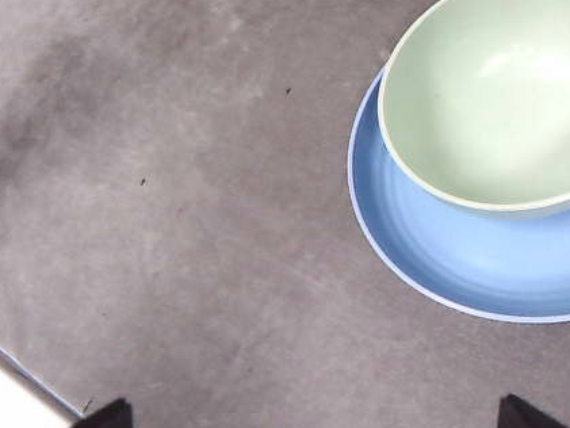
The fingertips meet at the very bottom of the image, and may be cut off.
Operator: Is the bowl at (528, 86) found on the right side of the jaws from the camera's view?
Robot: Yep
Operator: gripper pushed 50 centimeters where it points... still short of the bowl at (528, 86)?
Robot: Nope
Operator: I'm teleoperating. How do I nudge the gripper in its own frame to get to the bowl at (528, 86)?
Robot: Right 12.2 centimeters, up 4.4 centimeters, forward 26.1 centimeters
